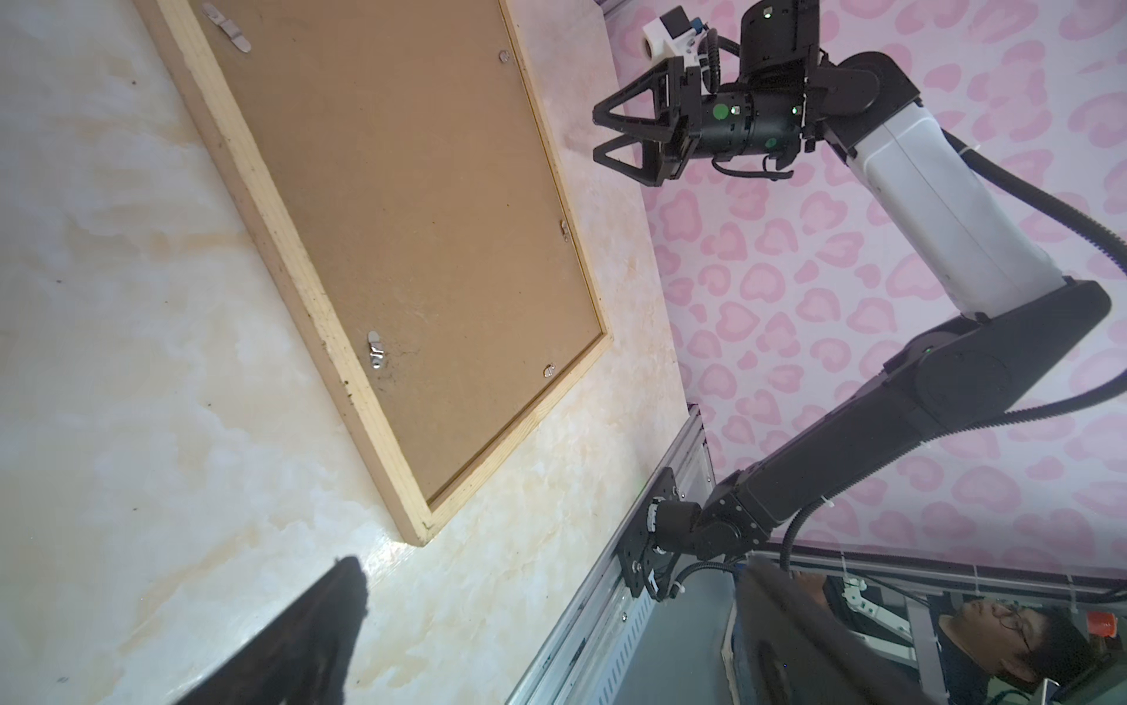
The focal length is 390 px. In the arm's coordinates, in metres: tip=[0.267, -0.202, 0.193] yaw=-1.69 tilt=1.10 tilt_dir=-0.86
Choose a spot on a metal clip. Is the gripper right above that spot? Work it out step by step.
Metal clip: at (229, 25)
Spot straight below the gripper: (254, 518)
Error right in the picture ≈ -0.052 m
Error up in the picture ≈ 0.249 m
Picture right, in the arm's axes = (cos(yaw), sin(yaw)) = (cos(-1.69), sin(-1.69)) = (-0.119, -0.993)
Picture up, in the arm's axes = (-sin(yaw), cos(yaw)) = (0.993, -0.119)
Move = error right · picture right + error up · picture up = -0.052 · (-0.119, -0.993) + 0.249 · (0.993, -0.119) = (0.253, 0.022) m
Goal = tip + move = (0.267, -0.202) + (0.253, 0.022) = (0.520, -0.180) m
Length of the move = √(0.253² + 0.022²) = 0.254 m
Lined up (within 0.02 m)? 0.254 ≥ 0.02, so no
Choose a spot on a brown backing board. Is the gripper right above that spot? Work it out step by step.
Brown backing board: at (370, 133)
Spot straight below the gripper: (254, 518)
Error right in the picture ≈ 0.033 m
Error up in the picture ≈ 0.240 m
Picture right, in the arm's axes = (cos(yaw), sin(yaw)) = (cos(-1.69), sin(-1.69)) = (-0.119, -0.993)
Picture up, in the arm's axes = (-sin(yaw), cos(yaw)) = (0.993, -0.119)
Move = error right · picture right + error up · picture up = 0.033 · (-0.119, -0.993) + 0.240 · (0.993, -0.119) = (0.234, -0.061) m
Goal = tip + move = (0.267, -0.202) + (0.234, -0.061) = (0.501, -0.263) m
Length of the move = √(0.234² + (-0.061)²) = 0.242 m
Lined up (within 0.02 m)? 0.242 ≥ 0.02, so no
